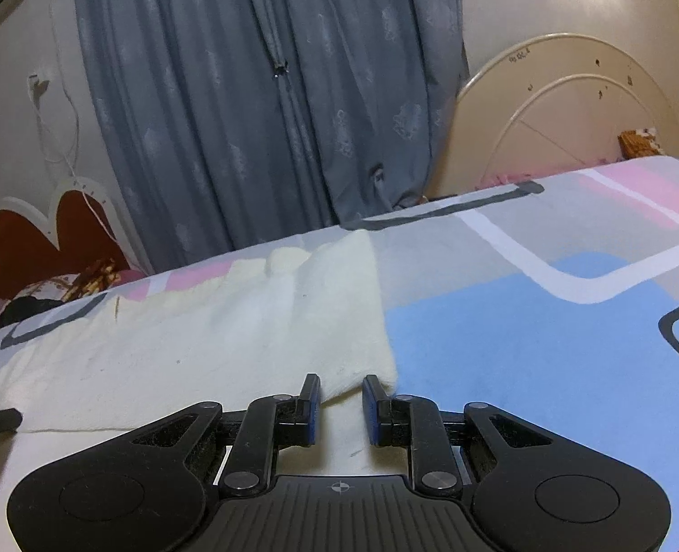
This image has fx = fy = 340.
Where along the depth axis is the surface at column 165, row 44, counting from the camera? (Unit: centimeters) 80.7 centimeters
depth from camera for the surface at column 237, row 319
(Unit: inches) 9.3 inches
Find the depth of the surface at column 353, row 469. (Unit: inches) 4.6 inches
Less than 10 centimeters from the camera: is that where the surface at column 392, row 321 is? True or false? False
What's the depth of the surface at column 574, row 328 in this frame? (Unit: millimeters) 159 millimeters
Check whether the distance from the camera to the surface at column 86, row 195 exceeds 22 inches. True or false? True
